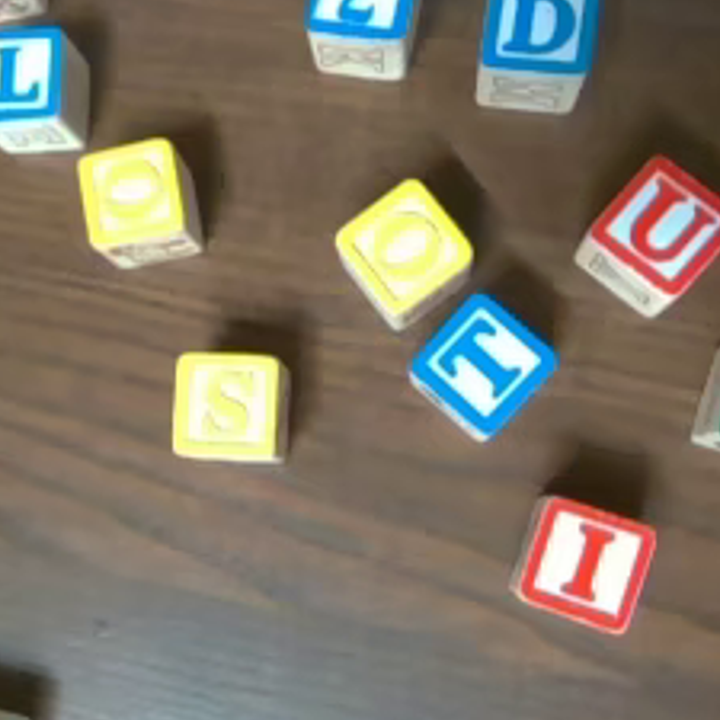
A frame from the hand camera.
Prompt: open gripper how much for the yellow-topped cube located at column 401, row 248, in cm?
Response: Close to 3.1 centimetres.

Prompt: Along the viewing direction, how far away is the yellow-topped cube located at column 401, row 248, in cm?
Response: That's 29.7 centimetres.

